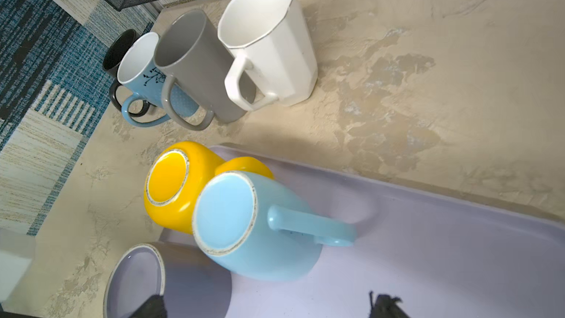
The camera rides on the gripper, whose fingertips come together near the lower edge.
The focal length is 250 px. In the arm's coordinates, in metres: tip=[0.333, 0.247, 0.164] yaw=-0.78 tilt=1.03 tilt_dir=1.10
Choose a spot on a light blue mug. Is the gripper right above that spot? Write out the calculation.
Light blue mug: at (261, 233)
Going straight down, the gripper lands at: (344, 311)
Error right in the image ≈ -0.027 m
Error up in the image ≈ 0.043 m
Image right, in the arm's axes = (cos(yaw), sin(yaw)) = (cos(-0.78), sin(-0.78)) = (0.711, -0.703)
Image up, in the arm's axes = (-sin(yaw), cos(yaw)) = (0.703, 0.711)
Move = error right * image right + error up * image up = -0.027 * (0.711, -0.703) + 0.043 * (0.703, 0.711) = (0.011, 0.050) m
Target = tip + move = (0.333, 0.247) + (0.011, 0.050) = (0.344, 0.297) m
Length of the move = sqrt(0.011^2 + 0.050^2) = 0.051 m
Lined up (within 0.02 m)? 0.051 >= 0.02, so no
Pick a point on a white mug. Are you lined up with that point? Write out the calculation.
White mug: at (283, 45)
Going straight down, the gripper lands at: (344, 311)
Error right in the image ≈ -0.004 m
Error up in the image ≈ 0.204 m
Image right, in the arm's axes = (cos(yaw), sin(yaw)) = (cos(-0.78), sin(-0.78)) = (0.711, -0.703)
Image up, in the arm's axes = (-sin(yaw), cos(yaw)) = (0.703, 0.711)
Move = error right * image right + error up * image up = -0.004 * (0.711, -0.703) + 0.204 * (0.703, 0.711) = (0.141, 0.148) m
Target = tip + move = (0.333, 0.247) + (0.141, 0.148) = (0.474, 0.395) m
Length of the move = sqrt(0.141^2 + 0.148^2) = 0.204 m
Lined up (within 0.02 m)? 0.204 >= 0.02, so no
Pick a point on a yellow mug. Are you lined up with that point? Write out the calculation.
Yellow mug: at (188, 164)
Going straight down, the gripper lands at: (344, 311)
Error right in the image ≈ -0.097 m
Error up in the image ≈ 0.108 m
Image right, in the arm's axes = (cos(yaw), sin(yaw)) = (cos(-0.78), sin(-0.78)) = (0.711, -0.703)
Image up, in the arm's axes = (-sin(yaw), cos(yaw)) = (0.703, 0.711)
Move = error right * image right + error up * image up = -0.097 * (0.711, -0.703) + 0.108 * (0.703, 0.711) = (0.007, 0.145) m
Target = tip + move = (0.333, 0.247) + (0.007, 0.145) = (0.340, 0.392) m
Length of the move = sqrt(0.007^2 + 0.145^2) = 0.145 m
Lined up (within 0.02 m)? 0.145 >= 0.02, so no
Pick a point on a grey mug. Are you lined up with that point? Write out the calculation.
Grey mug: at (193, 57)
Going straight down, the gripper lands at: (344, 311)
Error right in the image ≈ -0.103 m
Error up in the image ≈ 0.228 m
Image right, in the arm's axes = (cos(yaw), sin(yaw)) = (cos(-0.78), sin(-0.78)) = (0.711, -0.703)
Image up, in the arm's axes = (-sin(yaw), cos(yaw)) = (0.703, 0.711)
Move = error right * image right + error up * image up = -0.103 * (0.711, -0.703) + 0.228 * (0.703, 0.711) = (0.087, 0.235) m
Target = tip + move = (0.333, 0.247) + (0.087, 0.235) = (0.420, 0.482) m
Length of the move = sqrt(0.087^2 + 0.235^2) = 0.251 m
Lined up (within 0.02 m)? 0.251 >= 0.02, so no
